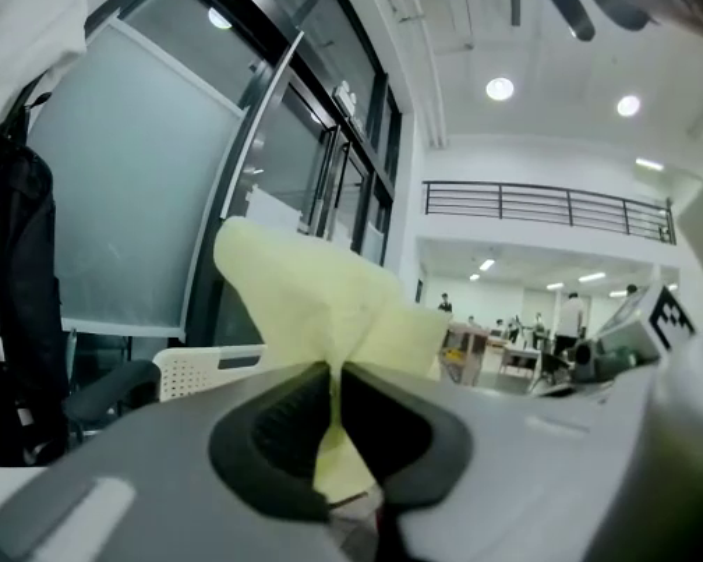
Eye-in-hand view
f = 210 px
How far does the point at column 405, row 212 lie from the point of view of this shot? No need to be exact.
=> about 325 centimetres
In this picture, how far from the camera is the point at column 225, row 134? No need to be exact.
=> about 84 centimetres
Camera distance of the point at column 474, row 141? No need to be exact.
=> about 389 centimetres
